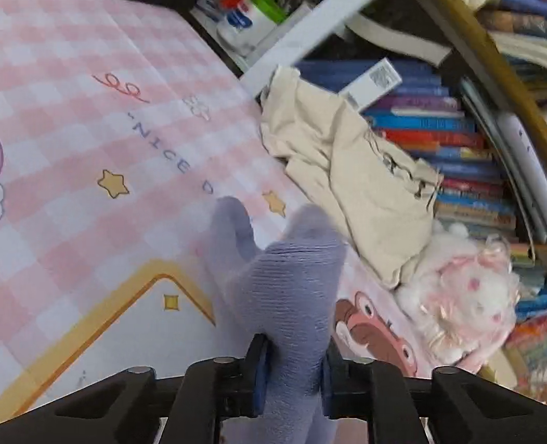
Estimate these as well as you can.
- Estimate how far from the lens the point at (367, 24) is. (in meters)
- 0.510 m
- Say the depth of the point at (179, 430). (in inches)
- 2.6 in
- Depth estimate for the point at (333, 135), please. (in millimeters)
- 519 mm
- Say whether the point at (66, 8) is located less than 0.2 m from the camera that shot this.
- No
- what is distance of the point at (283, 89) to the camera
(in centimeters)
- 50.2 cm
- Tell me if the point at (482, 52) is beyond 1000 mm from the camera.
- No
